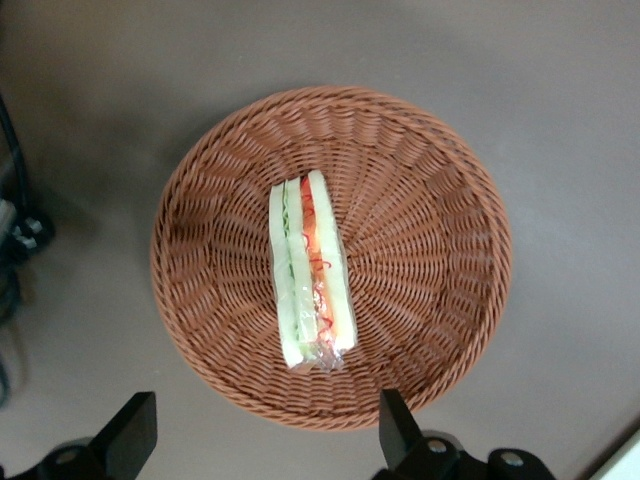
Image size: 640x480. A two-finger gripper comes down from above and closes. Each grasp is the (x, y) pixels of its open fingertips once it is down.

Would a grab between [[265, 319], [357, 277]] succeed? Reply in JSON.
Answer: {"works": true}

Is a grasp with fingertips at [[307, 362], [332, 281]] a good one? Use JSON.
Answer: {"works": false, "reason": "slips"}

